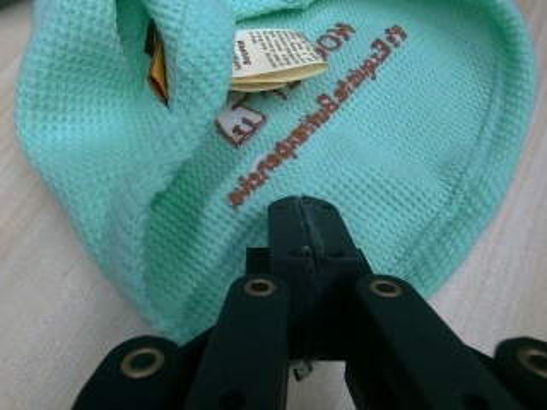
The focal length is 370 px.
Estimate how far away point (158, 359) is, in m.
0.055
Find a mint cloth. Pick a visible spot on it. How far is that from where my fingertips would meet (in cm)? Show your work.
Where the fingertips would meet: pixel (298, 229), depth ≈ 11.4 cm
Mint cloth: pixel (388, 137), depth ≈ 12.8 cm
Ahead = object depth - fingertip depth = 12.8 - 11.4 = 1.4 cm
Right of the fingertips ≈ 3.3 cm
Down from the fingertips ≈ -3.1 cm
Straight-line distance = sqrt(ahead^2 + right^2 + down^2) = sqrt(1.4^2 + 3.3^2 + (-3.1)^2) = 4.7 cm
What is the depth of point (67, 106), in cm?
9.3
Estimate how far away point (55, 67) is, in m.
0.089
